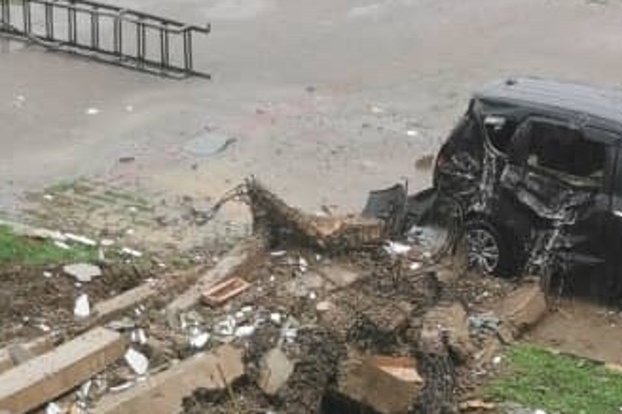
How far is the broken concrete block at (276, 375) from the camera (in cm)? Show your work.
Opposite edges: (275, 347), (275, 396)
True size ≈ 32.4 cm
Apparent size = 396 − 347 = 49 px
Focal length ≈ 1750 px
Distance = focal length × true size / apparent size = 1750 × 32.4 / 49 = 1157.1 cm
